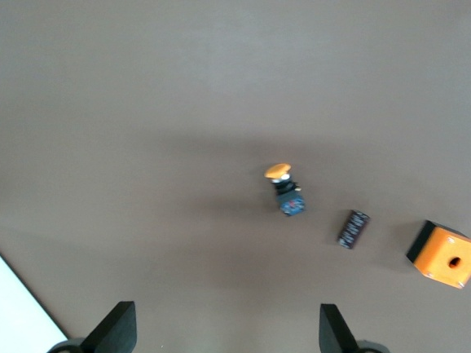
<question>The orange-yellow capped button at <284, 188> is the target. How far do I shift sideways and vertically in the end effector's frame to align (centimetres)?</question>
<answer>You'd move 6.6 centimetres right and 3.4 centimetres up.</answer>
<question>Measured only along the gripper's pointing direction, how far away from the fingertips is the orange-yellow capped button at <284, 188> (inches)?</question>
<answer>About 13.2 inches.</answer>
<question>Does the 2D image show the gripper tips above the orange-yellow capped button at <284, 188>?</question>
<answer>No.</answer>
